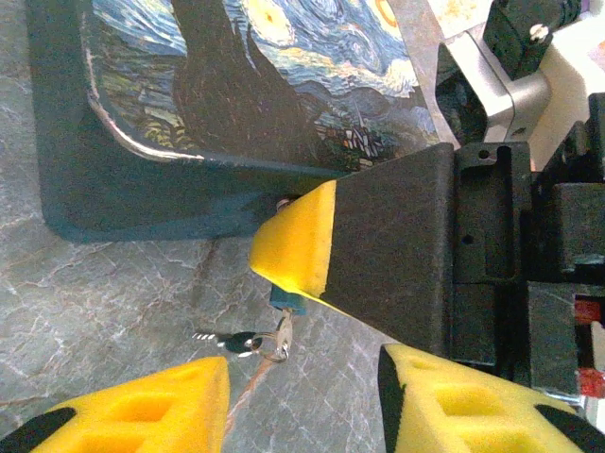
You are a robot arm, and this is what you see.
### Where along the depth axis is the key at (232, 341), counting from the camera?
15.9 centimeters

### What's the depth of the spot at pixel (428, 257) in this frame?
9.9 centimeters

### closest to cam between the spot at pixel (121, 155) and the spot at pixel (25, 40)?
The spot at pixel (121, 155)

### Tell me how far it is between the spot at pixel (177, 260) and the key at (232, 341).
4.2 centimeters

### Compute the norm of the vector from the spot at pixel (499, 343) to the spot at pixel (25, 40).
19.7 centimeters

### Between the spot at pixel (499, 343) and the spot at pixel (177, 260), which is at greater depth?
The spot at pixel (177, 260)

